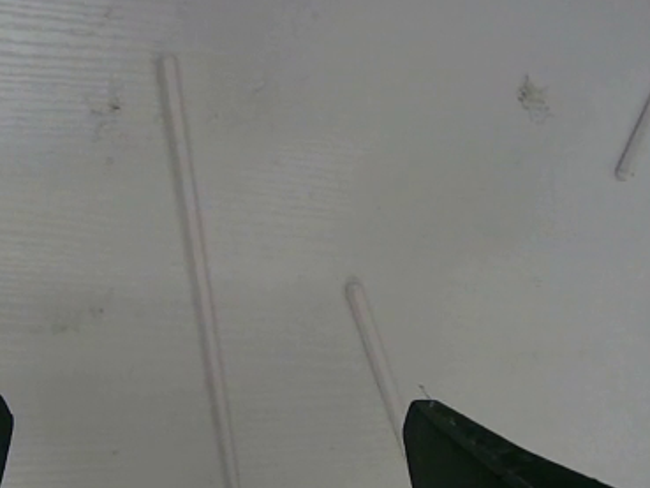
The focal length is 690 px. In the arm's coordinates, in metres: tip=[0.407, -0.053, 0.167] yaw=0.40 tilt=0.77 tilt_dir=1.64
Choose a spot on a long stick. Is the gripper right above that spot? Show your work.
Long stick: pixel (166, 66)
Spot straight below the gripper: (113, 320)
Gap right in the image ≈ 0.022 m
Gap up in the image ≈ 0.100 m
Image right, in the arm's axes = (cos(yaw), sin(yaw)) = (cos(0.40), sin(0.40)) = (0.921, 0.389)
Image up, in the arm's axes = (-sin(yaw), cos(yaw)) = (-0.389, 0.921)
Move = gap right × image right + gap up × image up = 0.022 × (0.921, 0.389) + 0.100 × (-0.389, 0.921) = (-0.019, 0.101) m
Goal = tip + move = (0.407, -0.053) + (-0.019, 0.101) = (0.388, 0.048) m
Length of the move = √((-0.019)² + 0.101²) = 0.103 m
Lined up (within 0.02 m)? 0.103 ≥ 0.02, so no
